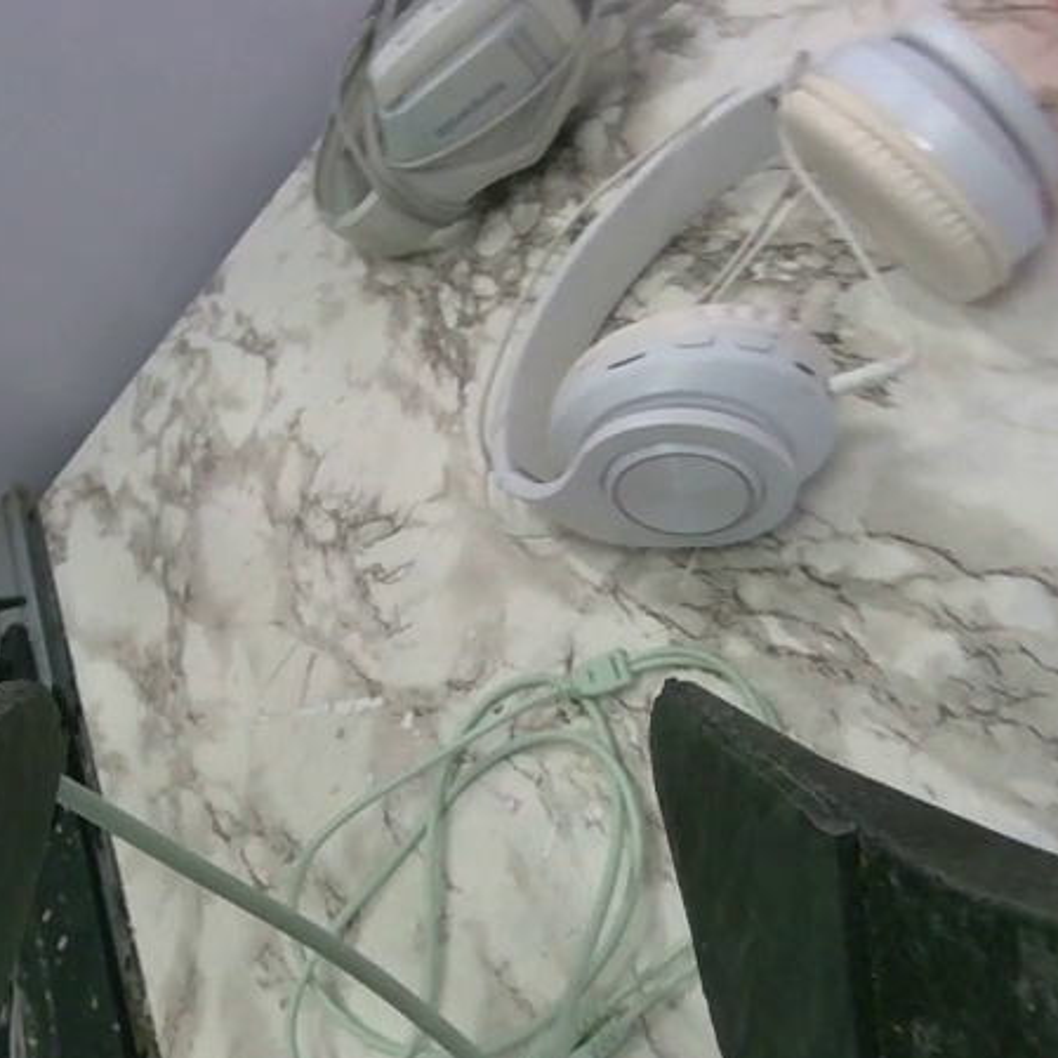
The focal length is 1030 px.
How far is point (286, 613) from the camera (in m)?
0.510
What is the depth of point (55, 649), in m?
0.684
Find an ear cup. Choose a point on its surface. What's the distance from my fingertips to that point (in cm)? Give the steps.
Where the fingertips would meet: pixel (351, 702), depth ≈ 14.9 cm
Ear cup: pixel (877, 175), depth ≈ 28.5 cm
Ahead = object depth - fingertip depth = 28.5 - 14.9 = 13.6 cm
Right of the fingertips ≈ 14.3 cm
Down from the fingertips ≈ -13.0 cm
Straight-line distance = sqrt(ahead^2 + right^2 + down^2) = sqrt(13.6^2 + 14.3^2 + (-13.0)^2) = 23.6 cm
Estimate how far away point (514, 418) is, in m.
0.409
